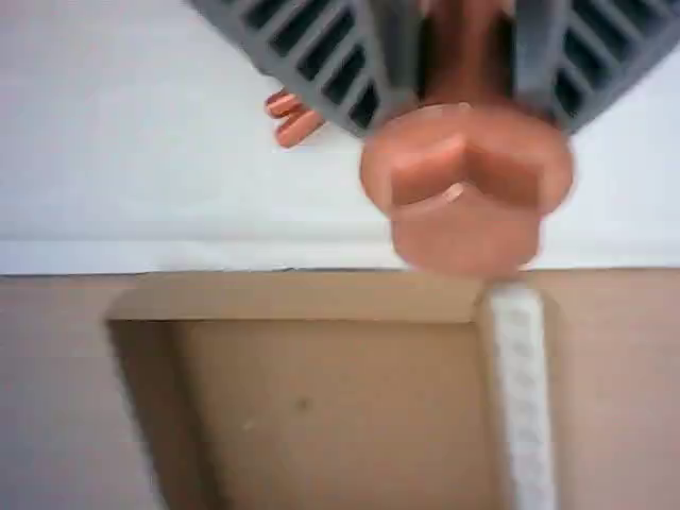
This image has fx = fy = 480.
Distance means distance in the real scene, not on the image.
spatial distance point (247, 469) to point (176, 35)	28.8 cm
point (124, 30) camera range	29.8 cm
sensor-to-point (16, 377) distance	32.2 cm
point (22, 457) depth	30.7 cm
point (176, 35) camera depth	29.7 cm
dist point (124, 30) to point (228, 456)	28.6 cm
